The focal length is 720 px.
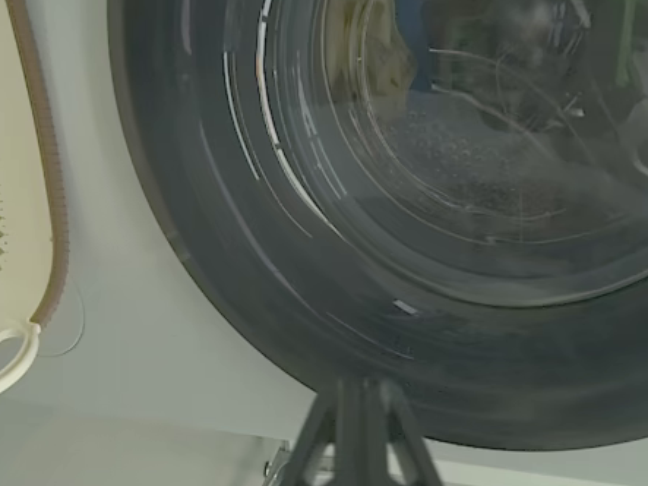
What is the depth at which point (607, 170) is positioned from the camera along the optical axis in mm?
457

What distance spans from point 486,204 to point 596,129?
3.34 inches

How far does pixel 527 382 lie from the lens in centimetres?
46.2

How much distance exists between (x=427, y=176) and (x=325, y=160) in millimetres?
73

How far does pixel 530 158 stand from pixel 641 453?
0.742ft

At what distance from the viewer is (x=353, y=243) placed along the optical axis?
502 millimetres

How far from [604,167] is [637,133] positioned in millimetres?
28

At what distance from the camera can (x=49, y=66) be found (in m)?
0.513

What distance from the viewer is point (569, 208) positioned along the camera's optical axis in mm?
469

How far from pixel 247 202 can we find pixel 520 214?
184 millimetres

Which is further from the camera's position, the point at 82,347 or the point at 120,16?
the point at 82,347

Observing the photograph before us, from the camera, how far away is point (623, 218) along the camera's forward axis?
0.458 meters

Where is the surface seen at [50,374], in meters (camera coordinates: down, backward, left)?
(0.116, -0.617, 0.237)

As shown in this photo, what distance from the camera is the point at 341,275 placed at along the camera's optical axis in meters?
0.486

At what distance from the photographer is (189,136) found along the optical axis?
1.520 feet

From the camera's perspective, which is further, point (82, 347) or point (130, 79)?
point (82, 347)

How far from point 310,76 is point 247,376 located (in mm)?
237

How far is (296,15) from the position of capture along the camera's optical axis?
475 millimetres

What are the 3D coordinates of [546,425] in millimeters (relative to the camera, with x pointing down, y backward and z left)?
(122, -455, -147)

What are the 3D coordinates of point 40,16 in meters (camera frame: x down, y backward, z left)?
(-0.153, -0.501, 0.193)
